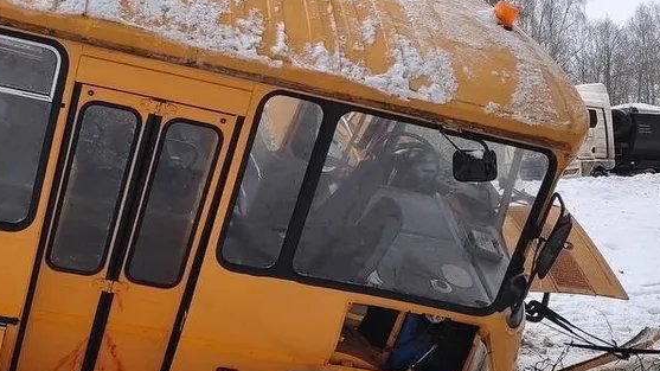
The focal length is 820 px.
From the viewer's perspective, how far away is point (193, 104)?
398cm

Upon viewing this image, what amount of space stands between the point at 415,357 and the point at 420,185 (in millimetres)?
1036

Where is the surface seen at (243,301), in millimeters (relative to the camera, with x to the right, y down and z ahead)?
(-459, 606, 4325)

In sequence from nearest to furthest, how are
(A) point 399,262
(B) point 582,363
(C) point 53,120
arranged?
1. (C) point 53,120
2. (A) point 399,262
3. (B) point 582,363

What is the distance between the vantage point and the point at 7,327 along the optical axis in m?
3.92

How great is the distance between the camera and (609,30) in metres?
64.1

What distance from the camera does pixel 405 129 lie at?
4.39 meters

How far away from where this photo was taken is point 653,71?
63.8 meters

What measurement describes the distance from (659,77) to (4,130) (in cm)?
6567

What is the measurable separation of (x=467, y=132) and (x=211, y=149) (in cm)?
137

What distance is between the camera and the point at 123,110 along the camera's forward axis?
3900 mm

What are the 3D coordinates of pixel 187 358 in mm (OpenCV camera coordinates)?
(-751, 907, 4315)

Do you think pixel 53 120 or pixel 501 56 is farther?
pixel 501 56

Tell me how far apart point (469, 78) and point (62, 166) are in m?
2.15

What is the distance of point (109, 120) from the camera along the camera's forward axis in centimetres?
389

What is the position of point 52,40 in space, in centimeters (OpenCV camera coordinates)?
(-130, -68, 371)

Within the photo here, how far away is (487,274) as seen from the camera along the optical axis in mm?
4823

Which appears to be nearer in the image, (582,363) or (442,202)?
(442,202)

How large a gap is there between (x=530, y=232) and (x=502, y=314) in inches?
19.4

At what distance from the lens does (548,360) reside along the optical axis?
728 cm

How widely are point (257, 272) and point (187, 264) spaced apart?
14.7 inches

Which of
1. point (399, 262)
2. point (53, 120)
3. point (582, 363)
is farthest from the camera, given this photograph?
point (582, 363)
